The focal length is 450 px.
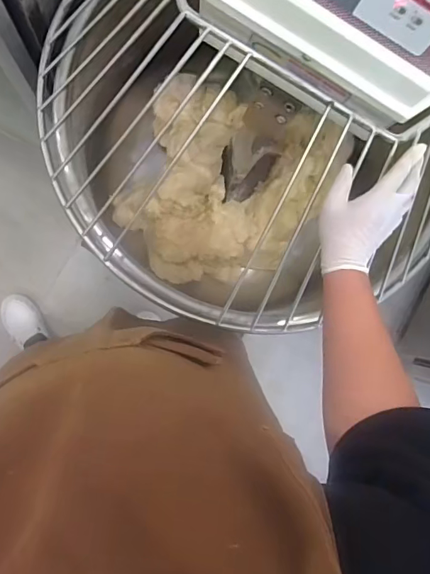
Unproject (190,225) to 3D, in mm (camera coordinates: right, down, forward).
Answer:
(-56, -139, 1024)

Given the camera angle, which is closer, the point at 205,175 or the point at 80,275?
the point at 205,175

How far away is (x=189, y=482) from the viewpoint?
23.4cm

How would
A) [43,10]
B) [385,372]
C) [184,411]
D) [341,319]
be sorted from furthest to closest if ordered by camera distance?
[43,10] → [341,319] → [385,372] → [184,411]

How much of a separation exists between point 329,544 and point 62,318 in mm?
1388

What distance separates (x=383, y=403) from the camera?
44.2 cm

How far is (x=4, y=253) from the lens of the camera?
4.650ft

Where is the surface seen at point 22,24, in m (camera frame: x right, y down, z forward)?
(-0.273, -0.371, 0.639)

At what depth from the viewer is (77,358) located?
44.1 cm

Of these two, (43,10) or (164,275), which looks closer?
(43,10)

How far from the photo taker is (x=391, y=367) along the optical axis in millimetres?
464

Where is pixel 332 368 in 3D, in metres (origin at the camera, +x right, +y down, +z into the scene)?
(0.128, 0.089, 0.490)

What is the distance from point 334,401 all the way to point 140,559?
0.324 meters

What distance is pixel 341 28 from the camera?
0.501 metres

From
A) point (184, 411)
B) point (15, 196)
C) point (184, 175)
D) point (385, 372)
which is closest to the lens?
point (184, 411)

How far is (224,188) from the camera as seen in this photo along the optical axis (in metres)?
1.035

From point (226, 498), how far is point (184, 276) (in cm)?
84.8

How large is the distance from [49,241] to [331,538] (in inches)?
54.92

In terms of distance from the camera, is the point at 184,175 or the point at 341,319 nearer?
the point at 341,319

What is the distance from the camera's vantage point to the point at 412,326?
60.29 inches

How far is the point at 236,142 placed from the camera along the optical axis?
94.1cm

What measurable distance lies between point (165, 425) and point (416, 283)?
1453 millimetres

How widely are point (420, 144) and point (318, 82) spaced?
0.149m
